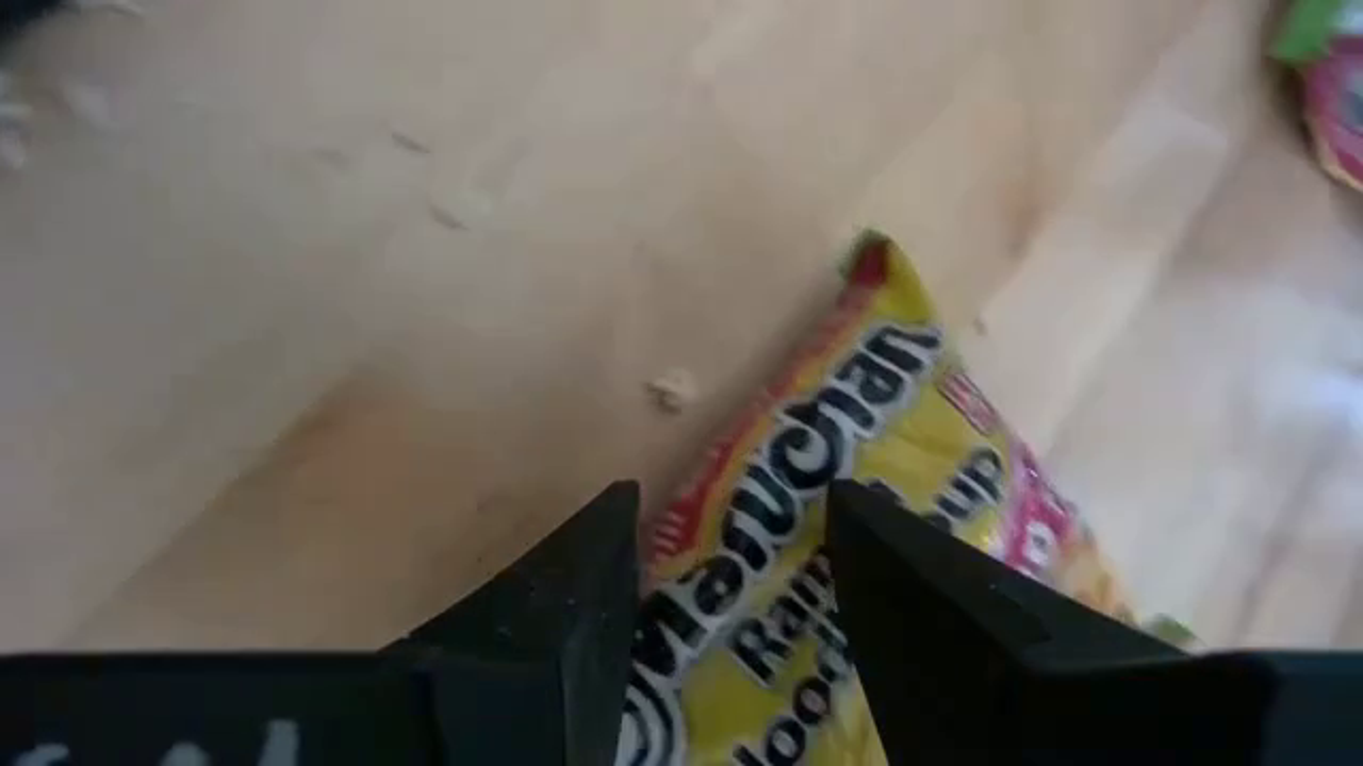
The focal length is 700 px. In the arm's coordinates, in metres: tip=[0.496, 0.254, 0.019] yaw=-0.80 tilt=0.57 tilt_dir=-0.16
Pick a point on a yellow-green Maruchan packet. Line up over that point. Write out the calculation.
Yellow-green Maruchan packet: pixel (746, 698)
Going straight down, the gripper lands at: (730, 500)
Offset right in the image ≈ -0.002 m
Offset up in the image ≈ -0.030 m
Image right, in the arm's axes = (cos(yaw), sin(yaw)) = (cos(-0.80), sin(-0.80)) = (0.697, -0.717)
Image up, in the arm's axes = (-sin(yaw), cos(yaw)) = (0.717, 0.697)
Move = offset right × image right + offset up × image up = -0.002 × (0.697, -0.717) + (-0.030) × (0.717, 0.697) = (-0.023, -0.019) m
Goal = tip + move = (0.496, 0.254) + (-0.023, -0.019) = (0.473, 0.235) m
Length of the move = √((-0.023)² + (-0.019)²) = 0.030 m
Lined up to begin with (within 0.02 m)? 0.030 ≥ 0.02, so no
